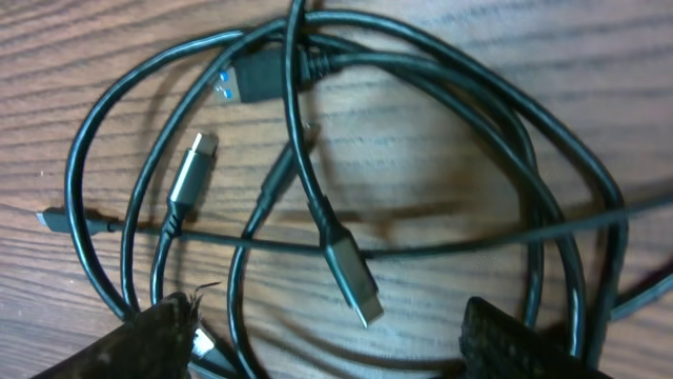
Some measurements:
- What's the depth to the spot at 177,142? Roughly is fine.
- The spot at 177,142 sits 14 centimetres from the camera.
- how about the spot at 285,218, is it farther than 7 centimetres from the camera
- Yes
- How far from the camera would you say the spot at 186,155 is? Roughly is fine.
- From the viewpoint of this photo, the spot at 186,155 is 13 centimetres away.
